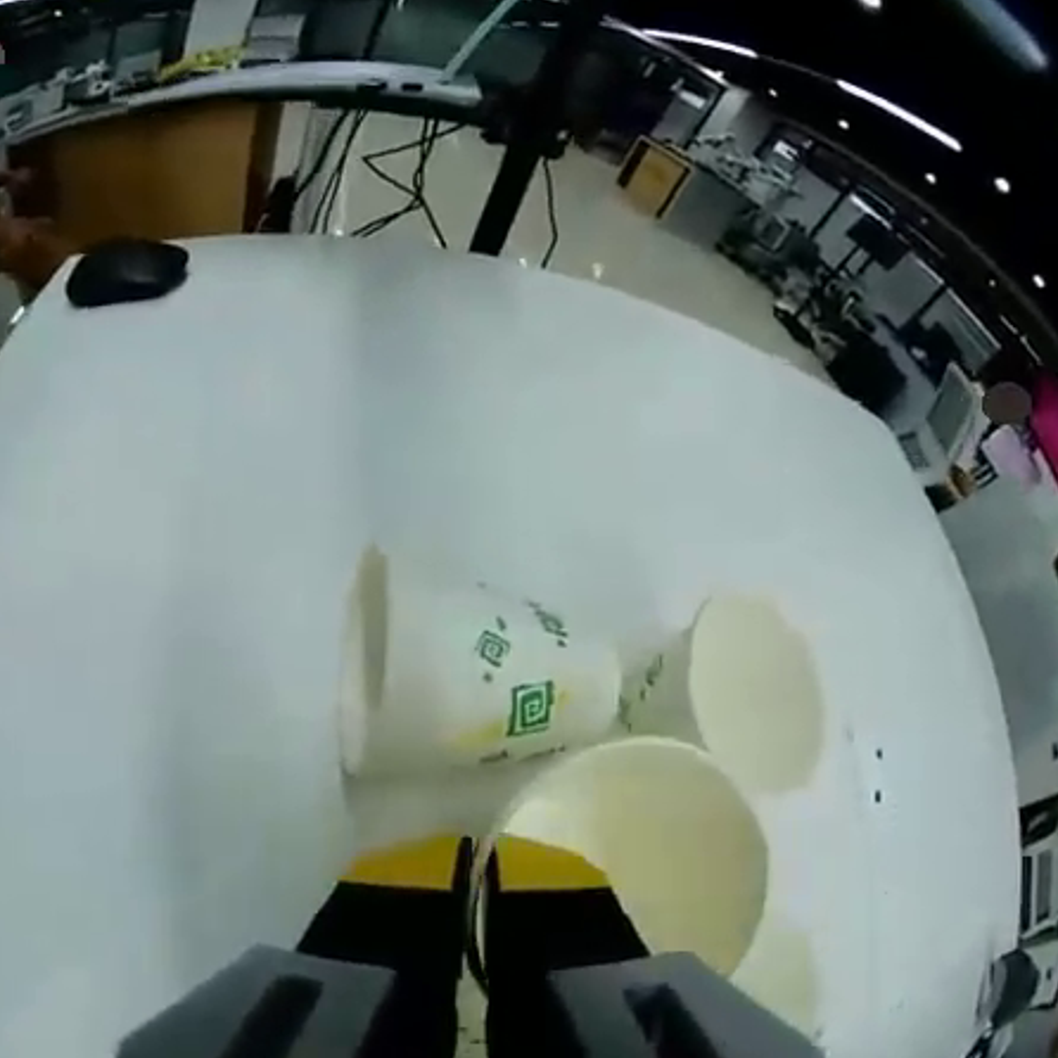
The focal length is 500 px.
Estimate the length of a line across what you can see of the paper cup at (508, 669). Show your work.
Physical size ≈ 10.3 cm
Endpoints: (344, 659), (621, 677)
Size in the image = √((621 - 344)² + (677 - 659)²) = 278 px
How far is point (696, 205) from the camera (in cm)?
283.7
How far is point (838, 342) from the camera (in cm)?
258.9
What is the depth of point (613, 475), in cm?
29.1
